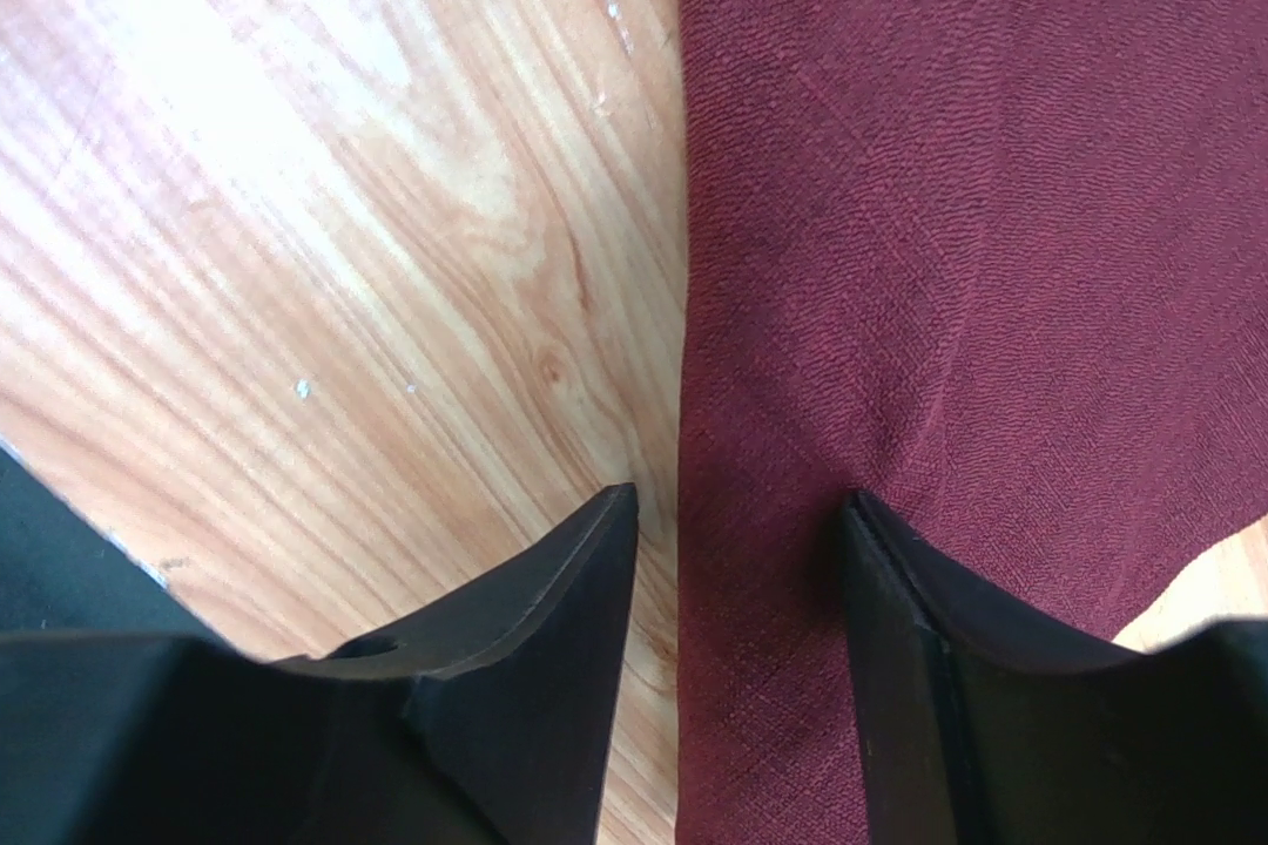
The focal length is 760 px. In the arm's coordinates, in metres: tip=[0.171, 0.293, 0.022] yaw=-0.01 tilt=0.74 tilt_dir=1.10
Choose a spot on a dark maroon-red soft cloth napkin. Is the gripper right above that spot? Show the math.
Dark maroon-red soft cloth napkin: at (1064, 306)
Going straight down, the gripper lands at: (730, 506)
Gap right in the image ≈ 0.088 m
Gap up in the image ≈ 0.035 m
Image right, in the arm's axes = (cos(yaw), sin(yaw)) = (cos(-0.01), sin(-0.01)) = (1.000, -0.010)
Image up, in the arm's axes = (-sin(yaw), cos(yaw)) = (0.010, 1.000)
Move = gap right · image right + gap up · image up = 0.088 · (1.000, -0.010) + 0.035 · (0.010, 1.000) = (0.088, 0.034) m
Target = tip + move = (0.171, 0.293) + (0.088, 0.034) = (0.259, 0.327) m
Distance to move = √(0.088² + 0.034²) = 0.094 m
Lined up (within 0.02 m)? 0.094 ≥ 0.02, so no
